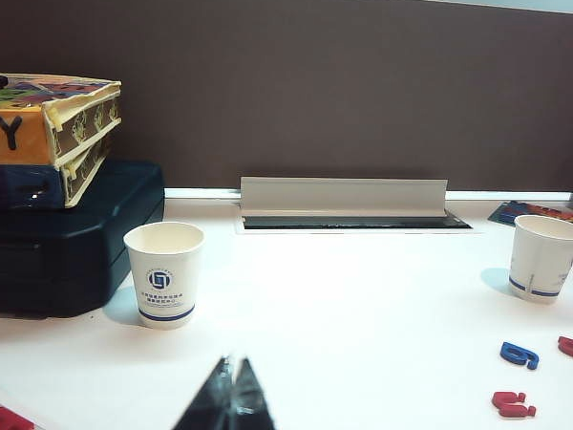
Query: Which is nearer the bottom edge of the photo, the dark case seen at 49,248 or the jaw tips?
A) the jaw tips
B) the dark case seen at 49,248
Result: A)
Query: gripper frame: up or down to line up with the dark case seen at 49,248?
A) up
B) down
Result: B)
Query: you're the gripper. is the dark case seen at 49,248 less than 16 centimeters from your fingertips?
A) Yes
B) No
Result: B)
